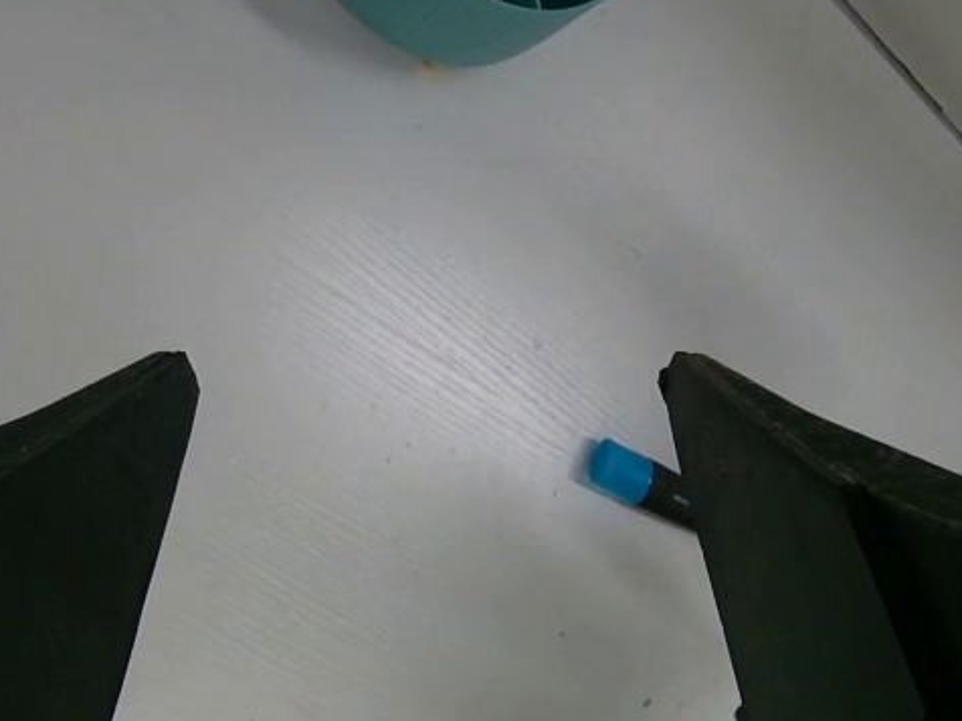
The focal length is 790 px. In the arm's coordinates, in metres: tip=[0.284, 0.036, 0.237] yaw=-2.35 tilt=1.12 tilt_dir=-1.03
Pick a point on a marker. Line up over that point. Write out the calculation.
Marker: at (623, 471)
Going straight down, the gripper lands at: (217, 397)
Offset right in the image ≈ 0.213 m
Offset up in the image ≈ -0.040 m
Image right, in the arm's axes = (cos(yaw), sin(yaw)) = (cos(-2.35), sin(-2.35)) = (-0.703, -0.711)
Image up, in the arm's axes = (-sin(yaw), cos(yaw)) = (0.711, -0.703)
Move = offset right × image right + offset up × image up = 0.213 × (-0.703, -0.711) + (-0.040) × (0.711, -0.703) = (-0.178, -0.123) m
Target = tip + move = (0.284, 0.036) + (-0.178, -0.123) = (0.106, -0.087) m
Length of the move = √((-0.178)² + (-0.123)²) = 0.216 m
Lined up to begin with (within 0.02 m)? 0.216 ≥ 0.02, so no
